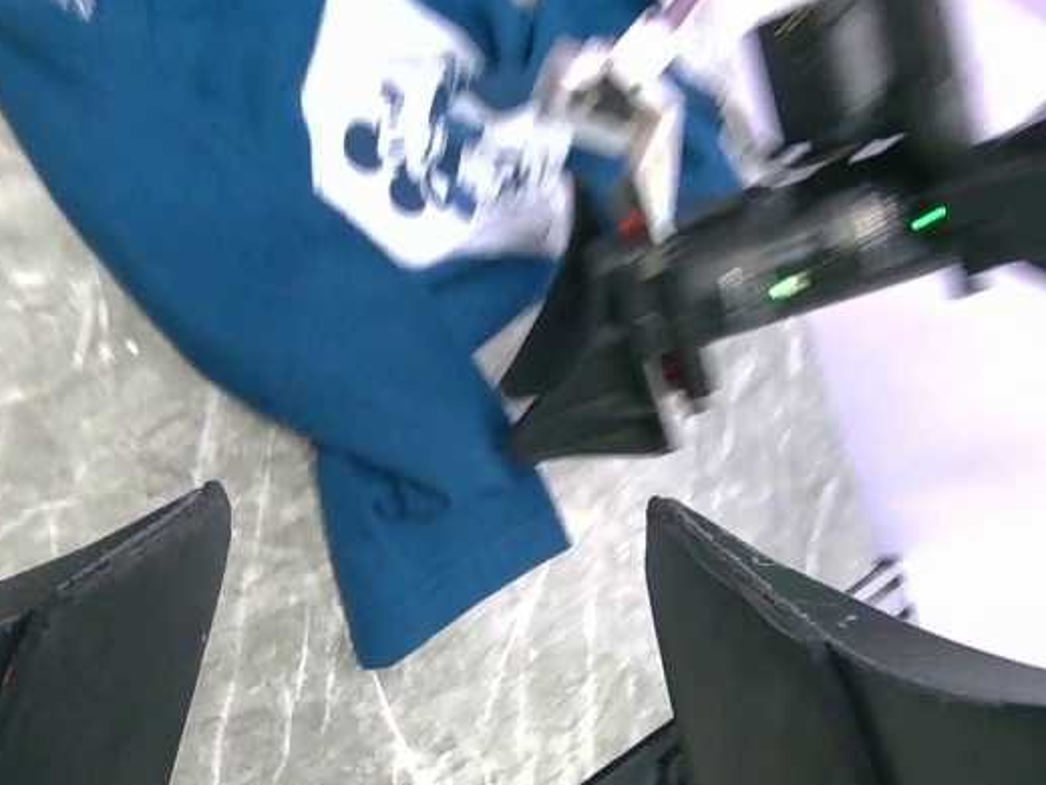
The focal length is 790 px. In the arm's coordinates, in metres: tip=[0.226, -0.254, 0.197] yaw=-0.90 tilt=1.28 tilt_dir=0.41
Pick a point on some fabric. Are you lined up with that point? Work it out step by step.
Fabric: at (274, 121)
Going straight down, the gripper lands at: (113, 580)
Offset right in the picture ≈ 0.038 m
Offset up in the picture ≈ 0.212 m
Picture right, in the arm's axes = (cos(yaw), sin(yaw)) = (cos(-0.90), sin(-0.90)) = (0.622, -0.783)
Picture up, in the arm's axes = (-sin(yaw), cos(yaw)) = (0.783, 0.622)
Move = offset right * picture right + offset up * picture up = 0.038 * (0.622, -0.783) + 0.212 * (0.783, 0.622) = (0.190, 0.102) m
Goal = tip + move = (0.226, -0.254) + (0.190, 0.102) = (0.416, -0.152) m
Length of the move = sqrt(0.190^2 + 0.102^2) = 0.216 m
Lined up (within 0.02 m)? 0.216 >= 0.02, so no
